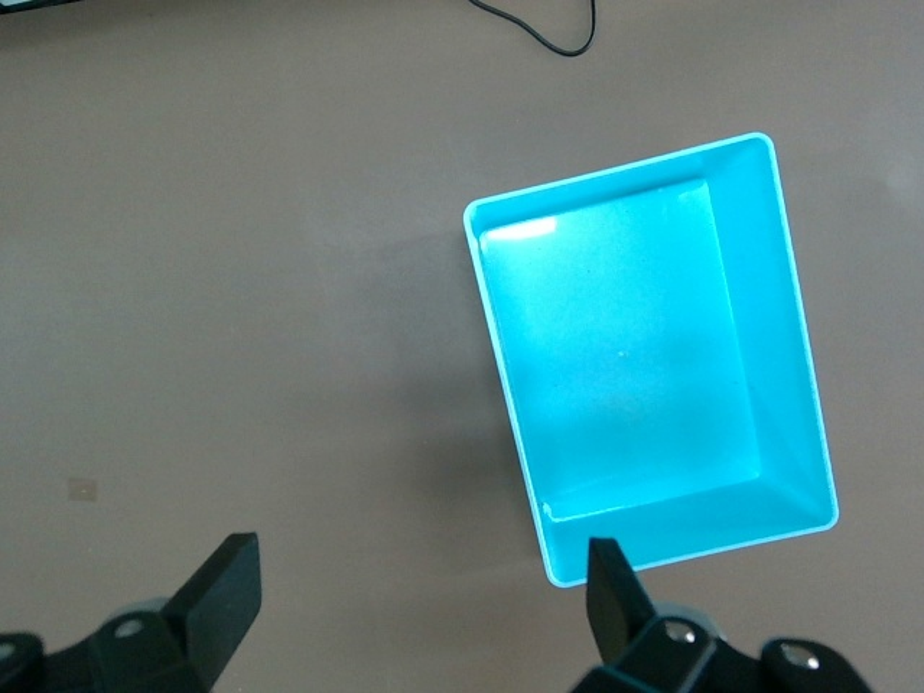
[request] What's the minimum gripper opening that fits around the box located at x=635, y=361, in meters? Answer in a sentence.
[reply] The physical width of the box located at x=635, y=361 comes out to 0.26 meters.
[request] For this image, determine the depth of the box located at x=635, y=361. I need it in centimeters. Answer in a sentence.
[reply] From the viewpoint of this photo, the box located at x=635, y=361 is 53 centimeters away.
